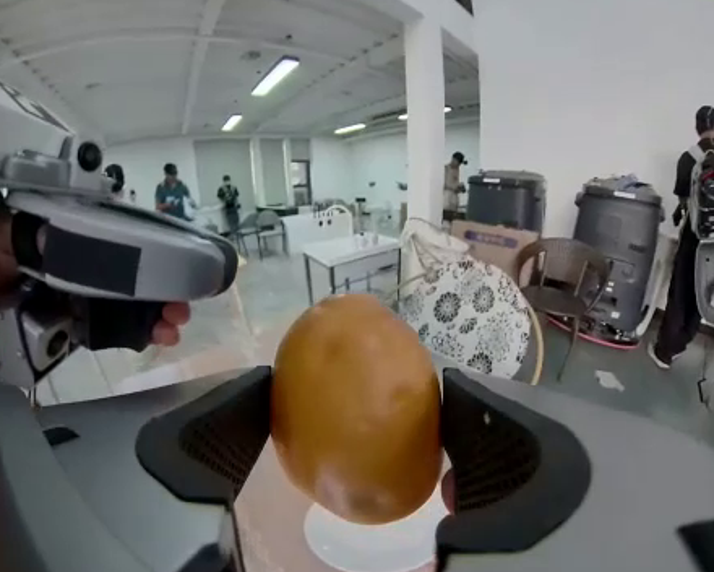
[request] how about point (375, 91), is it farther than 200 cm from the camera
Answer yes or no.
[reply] Yes.
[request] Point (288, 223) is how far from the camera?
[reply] Approximately 397.7 cm.
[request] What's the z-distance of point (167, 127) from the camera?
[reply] That's 357.4 cm.
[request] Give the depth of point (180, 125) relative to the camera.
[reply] Maybe 368.5 cm.
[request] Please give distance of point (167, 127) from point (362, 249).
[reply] I get 519.3 cm.
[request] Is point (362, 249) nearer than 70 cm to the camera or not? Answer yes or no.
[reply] No.
